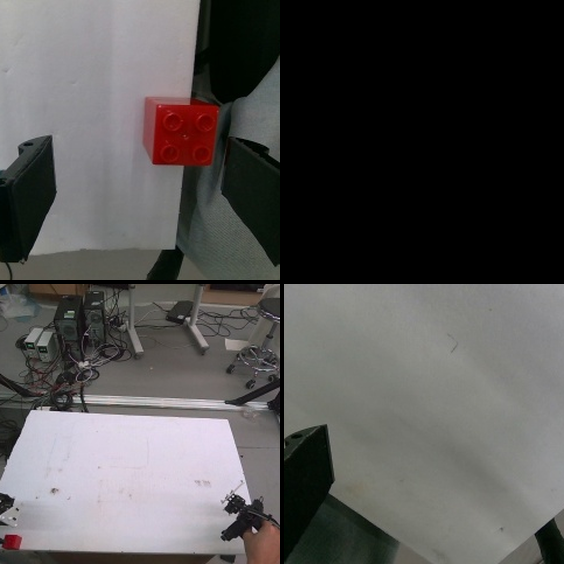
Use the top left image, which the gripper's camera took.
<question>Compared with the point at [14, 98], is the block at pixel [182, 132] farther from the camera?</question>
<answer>Nope.</answer>
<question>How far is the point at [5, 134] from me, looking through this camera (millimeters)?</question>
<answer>Maybe 163 millimeters.</answer>
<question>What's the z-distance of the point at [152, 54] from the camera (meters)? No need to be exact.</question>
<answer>Its depth is about 0.16 meters.</answer>
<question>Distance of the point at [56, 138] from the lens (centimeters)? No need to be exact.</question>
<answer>Estimated at 17 centimeters.</answer>
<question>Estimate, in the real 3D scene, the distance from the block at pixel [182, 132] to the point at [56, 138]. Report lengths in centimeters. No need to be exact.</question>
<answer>Around 9 centimeters.</answer>
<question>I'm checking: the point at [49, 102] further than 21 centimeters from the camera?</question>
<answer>Nope.</answer>
